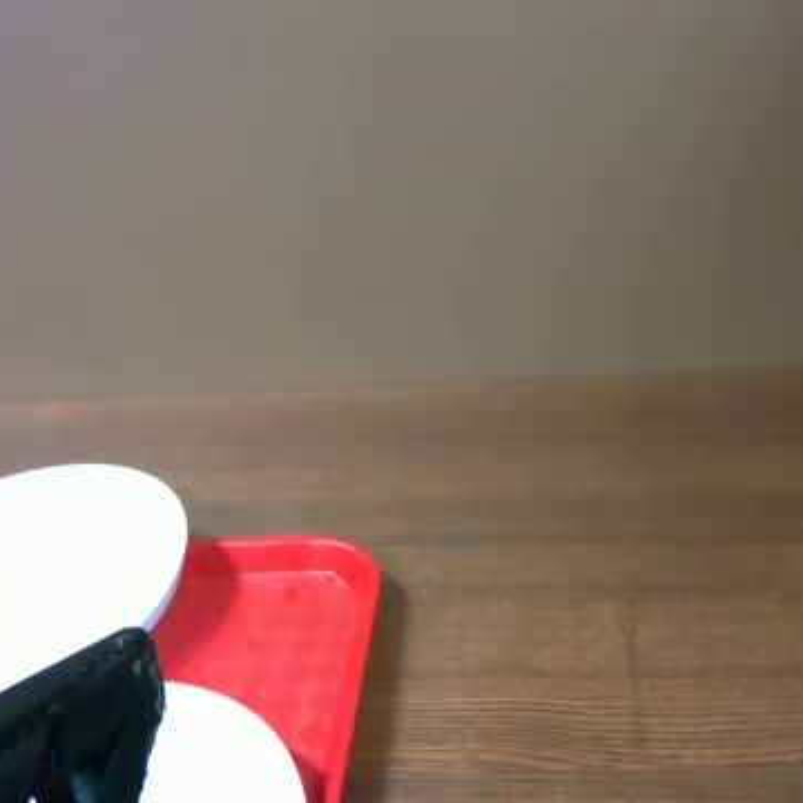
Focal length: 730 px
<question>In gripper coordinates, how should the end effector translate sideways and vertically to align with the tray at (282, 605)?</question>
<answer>4.7in left / 7.2in down.</answer>
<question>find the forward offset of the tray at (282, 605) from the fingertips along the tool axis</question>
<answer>8.8in.</answer>
